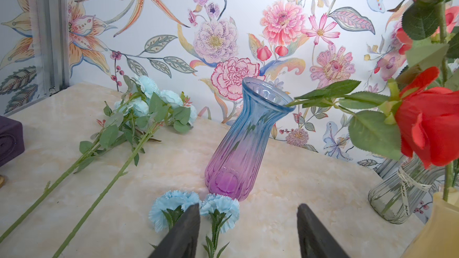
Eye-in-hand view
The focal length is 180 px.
Should I tell a person facing the camera to turn to their right from the yellow vase near (456, 247) to find the blue flower near (215, 202)? Format: JSON
Answer: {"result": "yes"}
Which way could the red rose near (441, 117) slide in the image and risk hitting the blue flower near (215, 202), left or right? Format: JSON
Answer: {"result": "left"}
Were this image turned on its side clockwise, would the thin green stem near (149, 134) be shown below or above the yellow vase near (456, 247)? Format: JSON
Answer: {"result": "above"}
If you crop this photo from the top edge downward, is the blue flower near (215, 202) the last of the two to be cut away, compared with the red rose near (441, 117)? Format: JSON
Answer: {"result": "yes"}
Would it be wrong to say the gripper is to the left of the red rose near (441, 117) in the wrist camera image? Format: JSON
Answer: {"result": "no"}
A rangefinder aimed at the thin green stem near (149, 134) accidentally measured the yellow vase near (456, 247) instead. Is the resulting reading for the thin green stem near (149, 134) too low or too high? Format: JSON
Answer: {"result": "too low"}
